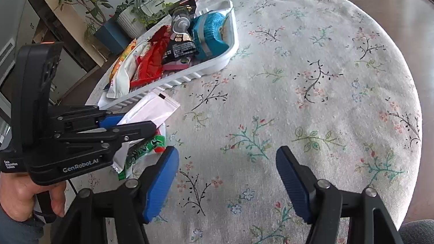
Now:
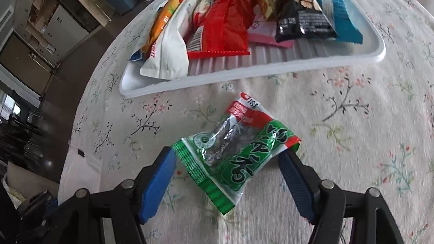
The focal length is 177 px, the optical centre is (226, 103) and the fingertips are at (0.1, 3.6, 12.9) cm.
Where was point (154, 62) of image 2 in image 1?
[112, 89]
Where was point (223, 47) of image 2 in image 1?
[146, 76]
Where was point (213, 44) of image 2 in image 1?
[142, 75]
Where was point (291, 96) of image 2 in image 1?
[178, 99]
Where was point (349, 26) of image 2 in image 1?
[216, 43]
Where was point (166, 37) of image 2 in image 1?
[118, 74]
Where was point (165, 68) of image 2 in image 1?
[118, 92]
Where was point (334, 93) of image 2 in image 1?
[203, 91]
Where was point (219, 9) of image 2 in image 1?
[149, 52]
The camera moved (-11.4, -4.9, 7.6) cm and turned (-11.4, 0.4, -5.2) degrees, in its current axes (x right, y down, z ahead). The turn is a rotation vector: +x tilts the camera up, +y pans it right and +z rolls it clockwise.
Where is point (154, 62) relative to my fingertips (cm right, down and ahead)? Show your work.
Match in image 1: (112, 89)
Lens distortion: too large to triangulate
Depth by eye: about 16.1 cm
Right of the camera: about -7.1 cm
Down from the camera: about -4.0 cm
From the fingertips = (right, down, depth) - fingertips = (-7.1, -4.0, 16.1) - (0.1, 3.6, 12.9) = (-7.2, -7.6, 3.2) cm
Between the fingers? no
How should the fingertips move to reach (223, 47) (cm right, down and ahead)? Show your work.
Match in image 1: (146, 76)
Lens distortion: too large to triangulate
Depth by eye: about 15.9 cm
Right of the camera: about -0.2 cm
Down from the camera: about -5.2 cm
From the fingertips = (right, down, depth) - fingertips = (-0.2, -5.2, 15.9) - (0.1, 3.6, 12.9) = (-0.3, -8.8, 3.0) cm
Between the fingers? no
